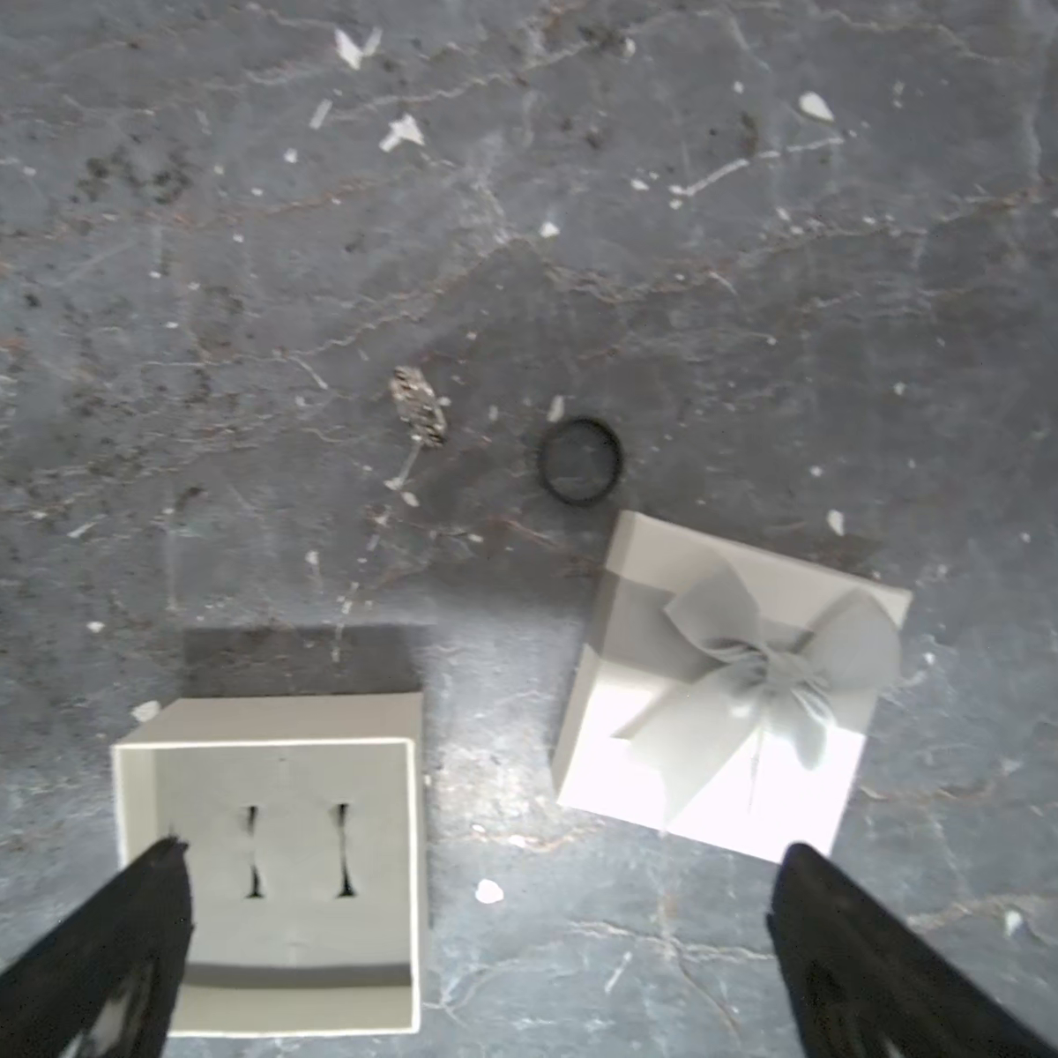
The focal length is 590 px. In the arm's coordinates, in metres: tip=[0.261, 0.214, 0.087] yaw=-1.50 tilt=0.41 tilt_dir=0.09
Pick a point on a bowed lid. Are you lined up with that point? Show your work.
Bowed lid: pixel (629, 770)
Spot straight below the gripper: (498, 697)
Offset right in the picture: about 0.035 m
Offset up in the picture: about -0.012 m
Picture right, in the arm's axes = (cos(yaw), sin(yaw)) = (cos(-1.50), sin(-1.50)) = (0.071, -0.997)
Picture up, in the arm's axes = (-sin(yaw), cos(yaw)) = (0.997, 0.071)
Move = offset right * picture right + offset up * picture up = 0.035 * (0.071, -0.997) + (-0.012) * (0.997, 0.071) = (-0.009, -0.036) m
New position = tip + move = (0.261, 0.214) + (-0.009, -0.036) = (0.252, 0.178) m
Distance to move = sqrt((-0.009)^2 + (-0.036)^2) = 0.037 m
Lined up (within 0.02 m)? 0.037 >= 0.02, so no
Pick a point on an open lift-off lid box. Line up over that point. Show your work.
Open lift-off lid box: pixel (266, 719)
Spot straight below the gripper: (498, 697)
Offset right in the picture: about -0.064 m
Offset up in the picture: about -0.003 m
Picture right, in the arm's axes = (cos(yaw), sin(yaw)) = (cos(-1.50), sin(-1.50)) = (0.071, -0.997)
Picture up, in the arm's axes = (-sin(yaw), cos(yaw)) = (0.997, 0.071)
Move = offset right * picture right + offset up * picture up = -0.064 * (0.071, -0.997) + (-0.003) * (0.997, 0.071) = (-0.008, 0.064) m
New position = tip + move = (0.261, 0.214) + (-0.008, 0.064) = (0.253, 0.278) m
Distance to move = sqrt((-0.008)^2 + 0.064^2) = 0.064 m
Lined up before moving (within 0.02 m)? 0.064 >= 0.02, so no
